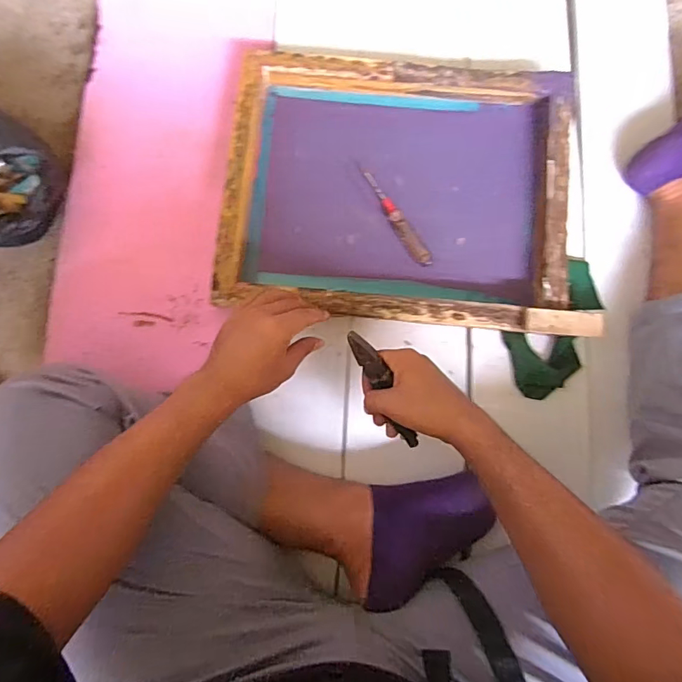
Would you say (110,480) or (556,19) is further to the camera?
(556,19)

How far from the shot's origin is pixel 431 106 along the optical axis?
602mm

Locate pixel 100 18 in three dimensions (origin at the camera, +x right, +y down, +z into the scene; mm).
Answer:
(-355, -476, 582)

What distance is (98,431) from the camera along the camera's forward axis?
0.451m

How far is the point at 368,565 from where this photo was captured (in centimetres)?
52.1

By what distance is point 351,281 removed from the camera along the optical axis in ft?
1.991

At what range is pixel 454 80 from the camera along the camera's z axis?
23.16 inches

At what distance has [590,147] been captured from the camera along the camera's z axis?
24.52 inches

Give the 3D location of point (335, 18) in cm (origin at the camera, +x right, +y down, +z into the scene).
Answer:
(-0.9, -49.0, 62.4)

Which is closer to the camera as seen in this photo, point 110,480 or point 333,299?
point 110,480

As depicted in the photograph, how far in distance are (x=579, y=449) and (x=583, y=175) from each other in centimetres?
36.7

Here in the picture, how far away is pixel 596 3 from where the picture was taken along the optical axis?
629mm

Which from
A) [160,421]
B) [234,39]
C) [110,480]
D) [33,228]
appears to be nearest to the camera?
[110,480]

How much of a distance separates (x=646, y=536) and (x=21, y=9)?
41.12 inches

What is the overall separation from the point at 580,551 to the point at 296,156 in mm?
534

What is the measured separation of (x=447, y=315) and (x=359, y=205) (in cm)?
19.1

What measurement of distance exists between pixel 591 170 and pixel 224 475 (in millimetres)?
631

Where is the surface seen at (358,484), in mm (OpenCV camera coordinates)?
(17, 169, 568)

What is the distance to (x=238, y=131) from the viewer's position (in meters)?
0.565

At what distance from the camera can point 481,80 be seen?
587mm

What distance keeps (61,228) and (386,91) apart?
19.29 inches

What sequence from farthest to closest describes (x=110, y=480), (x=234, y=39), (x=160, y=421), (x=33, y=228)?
(x=234, y=39)
(x=33, y=228)
(x=160, y=421)
(x=110, y=480)

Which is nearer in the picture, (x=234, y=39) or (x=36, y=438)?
(x=36, y=438)
